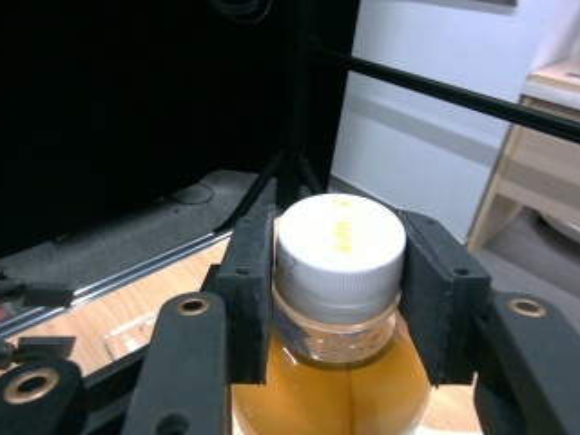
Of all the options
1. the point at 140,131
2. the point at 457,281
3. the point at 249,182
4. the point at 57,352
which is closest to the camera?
the point at 457,281

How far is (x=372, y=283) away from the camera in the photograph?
85 millimetres

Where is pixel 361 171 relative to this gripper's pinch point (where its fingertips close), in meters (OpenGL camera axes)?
(0.316, 0.218, -1.681)

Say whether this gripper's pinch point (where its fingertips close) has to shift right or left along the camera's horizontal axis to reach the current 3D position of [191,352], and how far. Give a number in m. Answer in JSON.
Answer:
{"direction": "left", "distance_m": 0.026}

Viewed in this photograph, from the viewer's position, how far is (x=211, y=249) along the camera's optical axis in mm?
622

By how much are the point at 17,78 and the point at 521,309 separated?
1351mm

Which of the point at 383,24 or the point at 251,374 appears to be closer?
the point at 251,374

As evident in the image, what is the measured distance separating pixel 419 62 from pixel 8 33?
4.109 ft

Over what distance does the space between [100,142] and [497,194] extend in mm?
1430

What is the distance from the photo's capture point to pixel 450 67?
132.8 cm

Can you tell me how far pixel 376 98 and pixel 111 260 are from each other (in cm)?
120.2

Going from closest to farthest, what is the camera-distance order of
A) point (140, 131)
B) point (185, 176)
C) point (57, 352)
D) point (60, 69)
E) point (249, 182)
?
point (57, 352) → point (60, 69) → point (140, 131) → point (185, 176) → point (249, 182)

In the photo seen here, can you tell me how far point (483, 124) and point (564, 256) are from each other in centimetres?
76.4

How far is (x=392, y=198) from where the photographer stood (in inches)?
67.87

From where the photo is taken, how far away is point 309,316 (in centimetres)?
9.0

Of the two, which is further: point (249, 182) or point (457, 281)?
point (249, 182)

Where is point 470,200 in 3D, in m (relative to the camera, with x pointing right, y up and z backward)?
(0.681, 0.065, -1.465)

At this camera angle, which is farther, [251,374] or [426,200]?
[426,200]

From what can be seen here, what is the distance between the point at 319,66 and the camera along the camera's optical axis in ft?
4.71

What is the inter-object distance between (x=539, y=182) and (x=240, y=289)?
4.898ft

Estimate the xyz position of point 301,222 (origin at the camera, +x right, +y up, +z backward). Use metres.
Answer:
(0.003, -0.001, -0.097)

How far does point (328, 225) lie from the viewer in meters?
0.10

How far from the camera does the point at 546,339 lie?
2.33 inches

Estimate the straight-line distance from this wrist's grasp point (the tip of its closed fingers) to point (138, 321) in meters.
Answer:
0.45

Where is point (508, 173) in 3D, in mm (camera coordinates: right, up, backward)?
(768, 156, -1357)

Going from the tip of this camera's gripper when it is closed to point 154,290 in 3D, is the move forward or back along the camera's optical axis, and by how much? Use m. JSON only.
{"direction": "forward", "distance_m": 0.429}

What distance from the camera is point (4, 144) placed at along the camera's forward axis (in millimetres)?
1152
